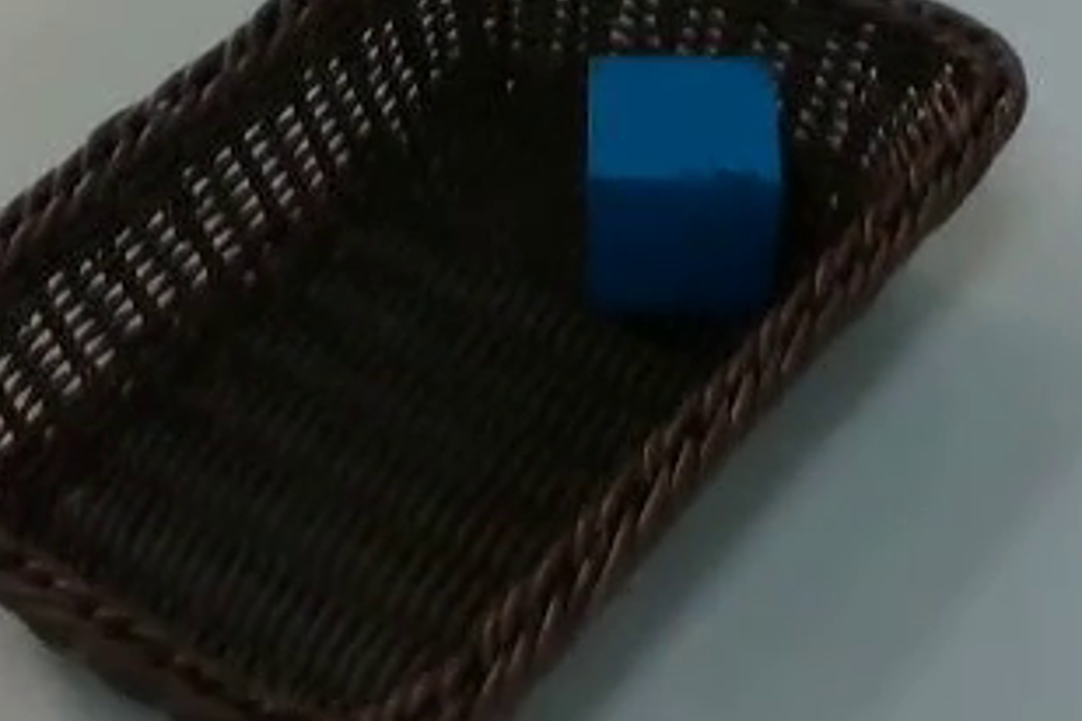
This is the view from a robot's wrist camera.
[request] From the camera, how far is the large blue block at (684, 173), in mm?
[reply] Estimated at 541 mm.
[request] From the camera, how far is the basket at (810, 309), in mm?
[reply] Estimated at 502 mm.
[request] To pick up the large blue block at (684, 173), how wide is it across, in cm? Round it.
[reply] That'd be about 5 cm.
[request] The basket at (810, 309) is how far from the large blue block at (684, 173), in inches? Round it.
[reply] About 2 in apart.
